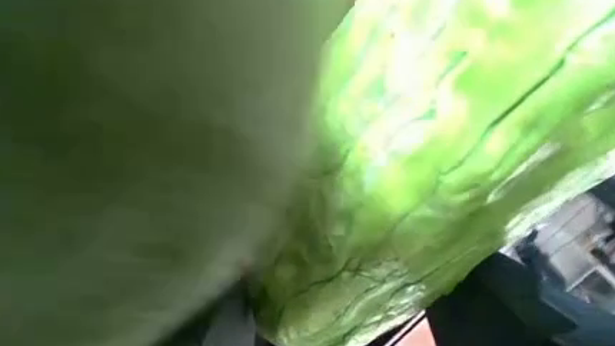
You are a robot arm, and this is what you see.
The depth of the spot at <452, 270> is 0.079 meters.
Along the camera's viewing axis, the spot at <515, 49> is 0.058 meters out.
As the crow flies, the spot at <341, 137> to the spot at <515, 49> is 0.026 meters.
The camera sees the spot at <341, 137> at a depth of 0.070 meters.
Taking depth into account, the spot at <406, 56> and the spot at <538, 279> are 0.042 meters apart.
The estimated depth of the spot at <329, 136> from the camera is 0.071 meters.
